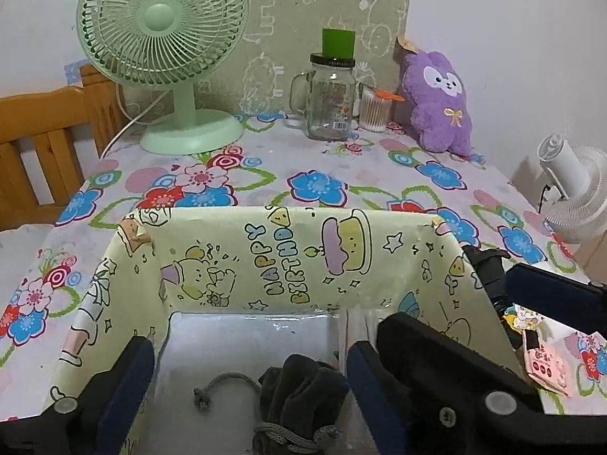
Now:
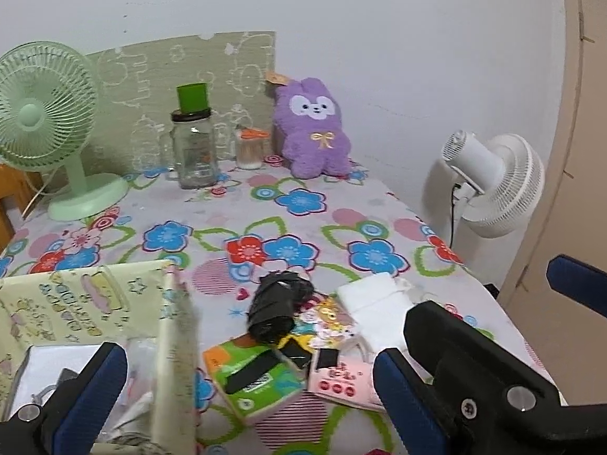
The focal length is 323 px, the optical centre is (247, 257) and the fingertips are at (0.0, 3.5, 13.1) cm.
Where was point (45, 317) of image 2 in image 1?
[230, 273]
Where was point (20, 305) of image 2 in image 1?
[192, 253]
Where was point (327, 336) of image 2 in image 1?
[524, 317]
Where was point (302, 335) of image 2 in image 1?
[509, 315]
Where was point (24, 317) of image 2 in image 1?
[188, 271]
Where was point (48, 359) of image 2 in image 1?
[205, 332]
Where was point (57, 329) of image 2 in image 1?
[239, 292]
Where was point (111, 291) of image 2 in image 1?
[358, 246]
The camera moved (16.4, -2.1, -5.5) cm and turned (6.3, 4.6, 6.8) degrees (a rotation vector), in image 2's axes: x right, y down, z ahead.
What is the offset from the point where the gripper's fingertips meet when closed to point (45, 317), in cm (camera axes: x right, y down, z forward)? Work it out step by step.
Match in image 1: (230, 273)
Lens distortion: too large to triangulate
Depth by eye ≈ 25.5 cm
Right of the camera ≈ -18.9 cm
Down from the camera ≈ 5.6 cm
From the fingertips = (right, down, depth) − fingertips = (-18.9, 5.6, 25.5) − (0.0, 3.5, 13.1) = (-18.9, 2.1, 12.4) cm
Between the fingers? no
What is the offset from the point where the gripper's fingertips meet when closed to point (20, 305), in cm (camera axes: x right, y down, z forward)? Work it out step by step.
Match in image 1: (192, 253)
Lens distortion: too large to triangulate
Depth by eye ≈ 24.6 cm
Right of the camera ≈ -21.3 cm
Down from the camera ≈ 4.5 cm
From the fingertips = (right, down, depth) − fingertips = (-21.3, 4.5, 24.6) − (0.0, 3.5, 13.1) = (-21.3, 1.0, 11.5) cm
Between the fingers? no
